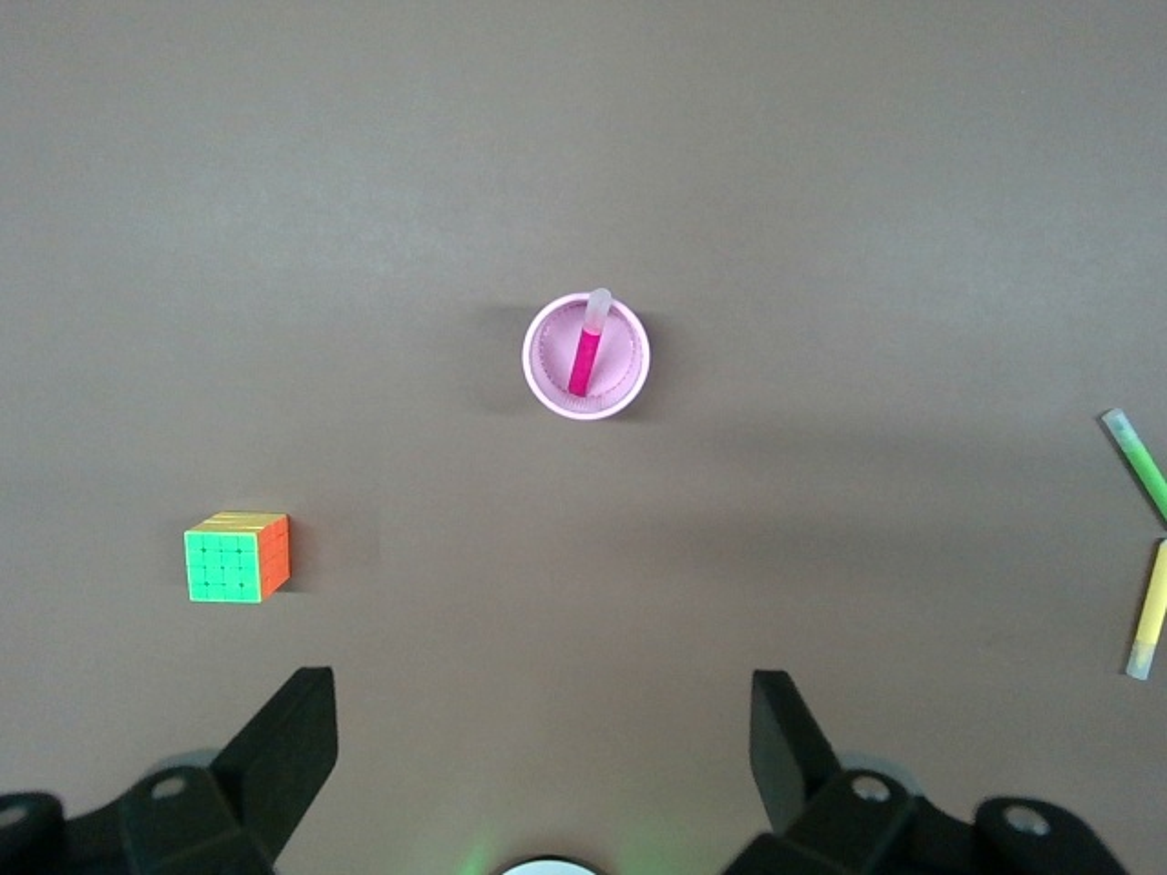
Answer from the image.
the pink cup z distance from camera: 58.5 cm
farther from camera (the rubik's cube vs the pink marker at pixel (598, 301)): the rubik's cube
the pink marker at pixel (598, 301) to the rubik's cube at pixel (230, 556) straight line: 36.7 cm
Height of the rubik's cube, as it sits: 5.5 cm
